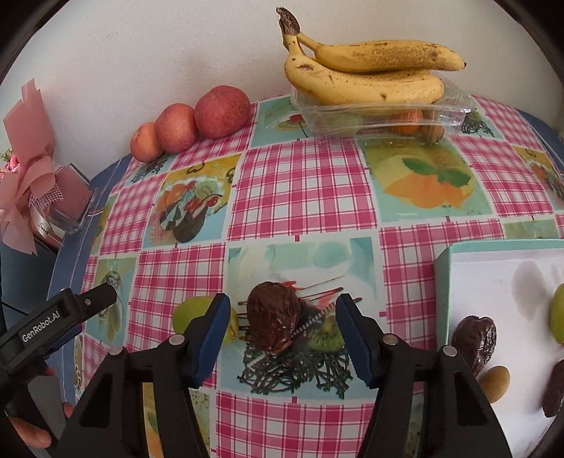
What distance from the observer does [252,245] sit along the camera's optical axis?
173 millimetres

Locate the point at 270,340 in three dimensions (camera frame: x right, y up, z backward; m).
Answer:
(-0.006, -0.060, -0.122)

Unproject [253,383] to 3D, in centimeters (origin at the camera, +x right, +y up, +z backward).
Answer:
(-2.0, -10.1, -13.0)

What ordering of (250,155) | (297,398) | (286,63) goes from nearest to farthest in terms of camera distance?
(297,398)
(286,63)
(250,155)

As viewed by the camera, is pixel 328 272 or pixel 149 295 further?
pixel 149 295

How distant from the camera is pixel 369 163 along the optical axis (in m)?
0.177

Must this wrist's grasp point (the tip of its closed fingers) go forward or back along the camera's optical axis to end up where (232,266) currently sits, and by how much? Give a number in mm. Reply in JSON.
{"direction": "forward", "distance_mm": 42}

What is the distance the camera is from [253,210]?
0.188 m

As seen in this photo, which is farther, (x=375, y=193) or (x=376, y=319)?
(x=375, y=193)

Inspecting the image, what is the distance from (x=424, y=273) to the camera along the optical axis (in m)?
0.128

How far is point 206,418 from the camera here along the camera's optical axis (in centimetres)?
12.2

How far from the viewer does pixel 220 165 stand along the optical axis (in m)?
0.235

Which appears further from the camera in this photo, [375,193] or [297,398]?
[375,193]

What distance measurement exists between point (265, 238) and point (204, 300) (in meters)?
0.069

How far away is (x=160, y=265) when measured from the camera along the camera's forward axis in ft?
0.647

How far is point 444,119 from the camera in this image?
130 millimetres

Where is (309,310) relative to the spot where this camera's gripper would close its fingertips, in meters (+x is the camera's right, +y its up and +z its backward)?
(0.019, -0.011, -0.014)

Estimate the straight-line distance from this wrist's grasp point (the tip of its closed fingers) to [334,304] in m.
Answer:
0.037

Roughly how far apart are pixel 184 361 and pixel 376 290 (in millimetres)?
123

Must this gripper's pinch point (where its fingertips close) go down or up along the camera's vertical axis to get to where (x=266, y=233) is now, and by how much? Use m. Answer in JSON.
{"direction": "up", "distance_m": 0.043}

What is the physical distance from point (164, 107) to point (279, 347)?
0.413 metres

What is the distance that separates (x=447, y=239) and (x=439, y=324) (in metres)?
0.066

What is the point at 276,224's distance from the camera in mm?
175

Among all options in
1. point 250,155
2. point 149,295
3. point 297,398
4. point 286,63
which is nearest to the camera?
point 297,398

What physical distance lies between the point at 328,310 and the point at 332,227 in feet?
0.201

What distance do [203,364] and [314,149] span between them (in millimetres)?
207

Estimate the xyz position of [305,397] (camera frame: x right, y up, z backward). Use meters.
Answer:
(0.016, -0.103, -0.117)
